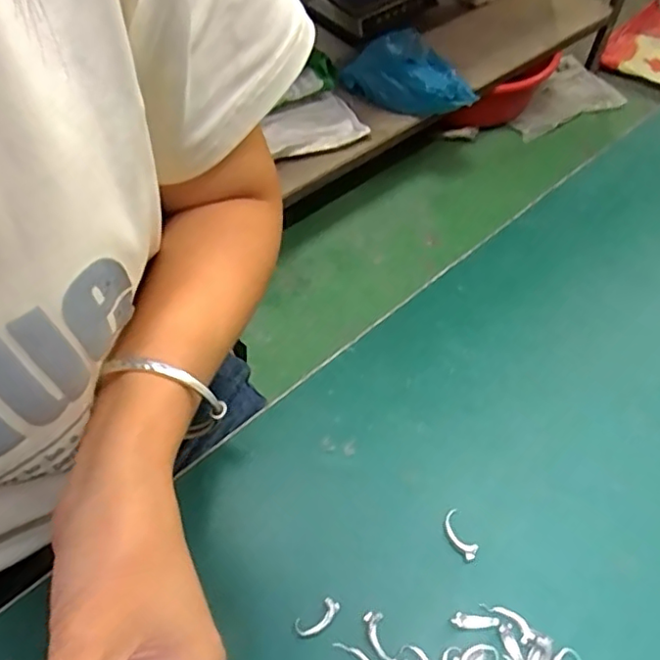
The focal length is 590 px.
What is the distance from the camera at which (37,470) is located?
26.0 centimetres

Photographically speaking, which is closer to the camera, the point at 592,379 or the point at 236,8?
the point at 236,8

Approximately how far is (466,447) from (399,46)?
47.64 inches

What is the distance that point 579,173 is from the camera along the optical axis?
460mm

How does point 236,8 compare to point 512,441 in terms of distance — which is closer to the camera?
point 236,8

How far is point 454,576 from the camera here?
0.28 metres

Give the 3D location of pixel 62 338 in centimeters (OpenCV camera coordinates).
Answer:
(-10.3, 0.3, 22.9)

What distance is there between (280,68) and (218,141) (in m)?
0.05

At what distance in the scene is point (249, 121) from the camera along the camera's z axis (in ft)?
1.00

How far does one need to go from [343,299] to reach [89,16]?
1.12 meters

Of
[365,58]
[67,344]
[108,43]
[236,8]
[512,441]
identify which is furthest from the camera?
[365,58]

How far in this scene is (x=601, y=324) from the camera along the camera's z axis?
37.3 cm

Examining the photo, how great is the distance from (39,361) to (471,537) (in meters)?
0.21

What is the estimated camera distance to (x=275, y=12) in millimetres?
281

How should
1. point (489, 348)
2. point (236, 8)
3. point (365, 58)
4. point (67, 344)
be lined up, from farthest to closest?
point (365, 58), point (489, 348), point (236, 8), point (67, 344)

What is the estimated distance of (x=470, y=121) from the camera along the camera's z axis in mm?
1561

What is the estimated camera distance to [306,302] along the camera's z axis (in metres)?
1.30

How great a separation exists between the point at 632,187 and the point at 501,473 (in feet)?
0.90

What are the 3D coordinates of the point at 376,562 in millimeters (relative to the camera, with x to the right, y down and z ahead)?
(22, 111, 284)

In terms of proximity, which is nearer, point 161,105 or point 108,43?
point 108,43

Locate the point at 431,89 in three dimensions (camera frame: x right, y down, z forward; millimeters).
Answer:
(219, -519, 1280)

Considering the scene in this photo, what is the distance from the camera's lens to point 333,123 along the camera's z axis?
127.5 centimetres

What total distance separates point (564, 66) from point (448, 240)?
2.564 feet
